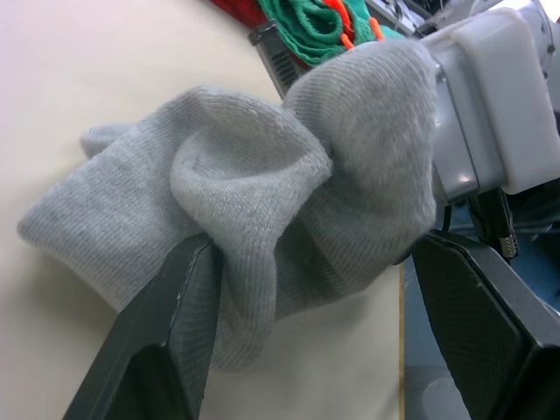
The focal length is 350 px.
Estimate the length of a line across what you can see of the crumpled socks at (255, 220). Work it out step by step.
Physical span ≈ 7.3 cm
Opposite edges: (203, 87), (292, 314)
Apparent span = sqrt((292 - 203)^2 + (314 - 87)^2) = 244 px
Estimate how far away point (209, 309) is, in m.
0.076
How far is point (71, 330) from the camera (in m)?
0.100
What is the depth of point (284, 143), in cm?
8.4
